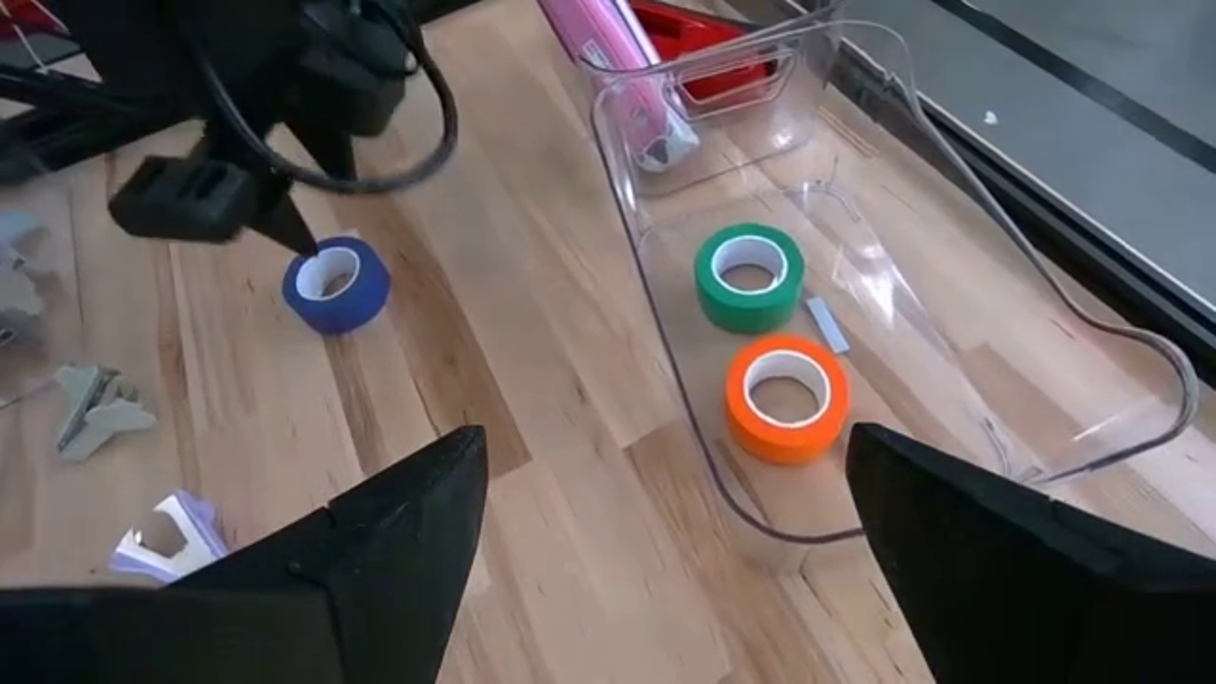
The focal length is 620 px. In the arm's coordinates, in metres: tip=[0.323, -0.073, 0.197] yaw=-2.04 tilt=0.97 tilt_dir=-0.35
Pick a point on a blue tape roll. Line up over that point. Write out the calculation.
Blue tape roll: at (335, 310)
Going straight down, the gripper lands at: (718, 638)
Offset right in the image ~ -0.217 m
Offset up in the image ~ 0.181 m
Image right, in the arm's axes = (cos(yaw), sin(yaw)) = (cos(-2.04), sin(-2.04)) = (-0.452, -0.892)
Image up, in the arm's axes = (-sin(yaw), cos(yaw)) = (0.892, -0.452)
Move = offset right * image right + offset up * image up = -0.217 * (-0.452, -0.892) + 0.181 * (0.892, -0.452) = (0.260, 0.112) m
New position = tip + move = (0.323, -0.073) + (0.260, 0.112) = (0.583, 0.039) m
Length of the move = sqrt(0.260**2 + 0.112**2) = 0.283 m
Lined up to begin with (within 0.02 m)? 0.283 >= 0.02, so no
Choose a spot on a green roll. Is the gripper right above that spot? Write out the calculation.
Green roll: at (753, 312)
Going straight down, the gripper lands at: (718, 638)
Offset right in the image ~ 0.033 m
Offset up in the image ~ 0.159 m
Image right, in the arm's axes = (cos(yaw), sin(yaw)) = (cos(-2.04), sin(-2.04)) = (-0.452, -0.892)
Image up, in the arm's axes = (-sin(yaw), cos(yaw)) = (0.892, -0.452)
Move = offset right * image right + offset up * image up = 0.033 * (-0.452, -0.892) + 0.159 * (0.892, -0.452) = (0.127, -0.101) m
New position = tip + move = (0.323, -0.073) + (0.127, -0.101) = (0.450, -0.174) m
Length of the move = sqrt(0.127**2 + (-0.101)**2) = 0.162 m
Lined up (within 0.02 m)? 0.162 >= 0.02, so no
